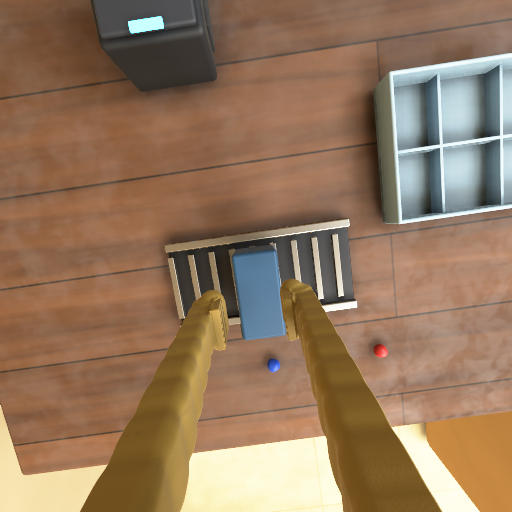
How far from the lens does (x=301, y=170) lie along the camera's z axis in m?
0.346

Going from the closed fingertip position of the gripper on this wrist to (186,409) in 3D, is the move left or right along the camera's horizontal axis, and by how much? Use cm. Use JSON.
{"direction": "left", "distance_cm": 2.6}

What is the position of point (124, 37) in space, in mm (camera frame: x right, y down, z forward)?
(-120, -200, 241)

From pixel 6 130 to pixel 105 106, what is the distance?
132 mm

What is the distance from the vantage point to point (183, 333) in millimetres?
162

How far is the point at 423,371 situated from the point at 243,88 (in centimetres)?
46.5

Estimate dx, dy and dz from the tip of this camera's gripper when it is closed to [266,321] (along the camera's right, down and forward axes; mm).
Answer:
(13, 27, 65)

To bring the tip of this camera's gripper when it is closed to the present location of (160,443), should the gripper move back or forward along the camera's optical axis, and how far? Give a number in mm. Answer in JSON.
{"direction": "back", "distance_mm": 147}

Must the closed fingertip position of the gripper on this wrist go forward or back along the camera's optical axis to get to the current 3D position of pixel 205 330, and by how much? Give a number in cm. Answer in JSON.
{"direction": "back", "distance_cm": 5.9}

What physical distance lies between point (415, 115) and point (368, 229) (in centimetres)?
15.0

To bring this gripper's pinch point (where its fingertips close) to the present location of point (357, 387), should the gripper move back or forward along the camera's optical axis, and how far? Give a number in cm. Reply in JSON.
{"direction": "back", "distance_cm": 13.5}

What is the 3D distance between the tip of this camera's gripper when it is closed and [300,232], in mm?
144

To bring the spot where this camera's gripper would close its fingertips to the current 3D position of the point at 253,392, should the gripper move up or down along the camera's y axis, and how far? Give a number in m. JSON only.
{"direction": "down", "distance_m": 0.156}

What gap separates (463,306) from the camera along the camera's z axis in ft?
1.225

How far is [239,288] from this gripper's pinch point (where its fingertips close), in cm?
6.3

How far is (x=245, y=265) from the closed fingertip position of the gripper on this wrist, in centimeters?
6.7

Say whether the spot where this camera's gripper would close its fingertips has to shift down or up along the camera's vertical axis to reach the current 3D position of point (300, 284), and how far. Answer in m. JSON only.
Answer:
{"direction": "up", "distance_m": 0.022}

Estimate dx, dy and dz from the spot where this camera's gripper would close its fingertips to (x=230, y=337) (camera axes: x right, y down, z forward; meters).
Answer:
(-0.035, 0.071, 0.149)

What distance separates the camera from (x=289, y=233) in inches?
13.25

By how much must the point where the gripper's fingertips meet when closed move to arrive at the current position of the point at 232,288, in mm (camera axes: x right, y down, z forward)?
(-30, -2, 128)
